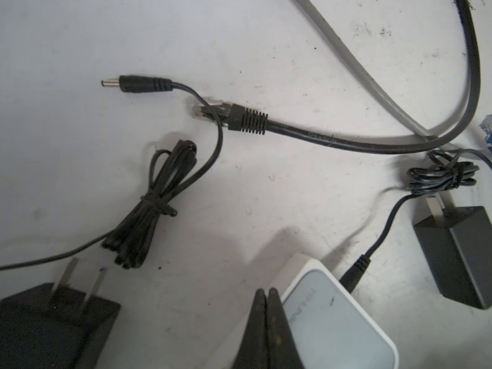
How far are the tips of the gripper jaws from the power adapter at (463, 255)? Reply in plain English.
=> Distance is 4.8 in.
